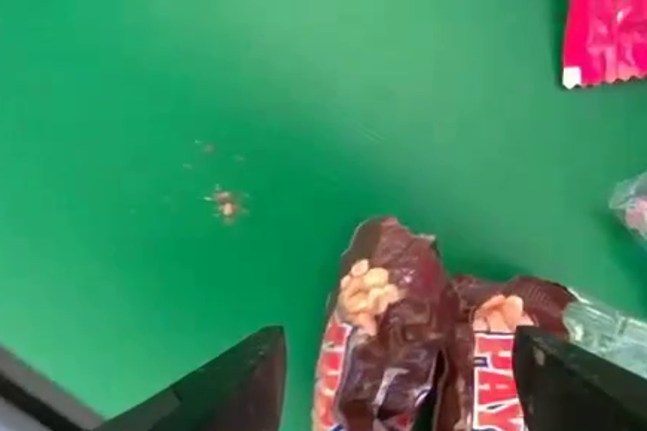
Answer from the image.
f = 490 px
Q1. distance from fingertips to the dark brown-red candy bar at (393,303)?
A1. 1.1 centimeters

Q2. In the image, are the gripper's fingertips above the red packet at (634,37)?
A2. no

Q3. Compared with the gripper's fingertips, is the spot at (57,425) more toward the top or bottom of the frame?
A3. bottom

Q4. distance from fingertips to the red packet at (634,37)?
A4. 10.5 centimeters

